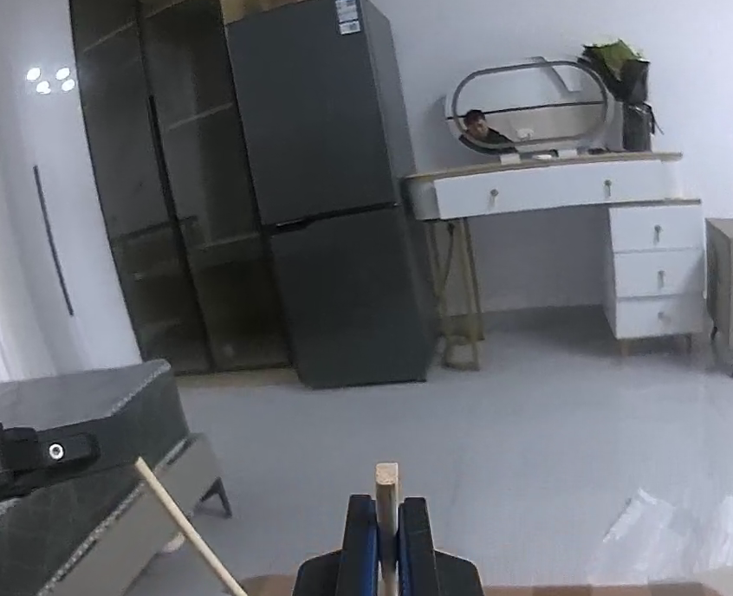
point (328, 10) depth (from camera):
1.59m
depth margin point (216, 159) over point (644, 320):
0.26m
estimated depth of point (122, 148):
2.03m
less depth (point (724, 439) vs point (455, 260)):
point (724, 439)
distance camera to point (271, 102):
1.71m
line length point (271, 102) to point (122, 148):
0.77m
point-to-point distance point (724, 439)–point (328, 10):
1.76m
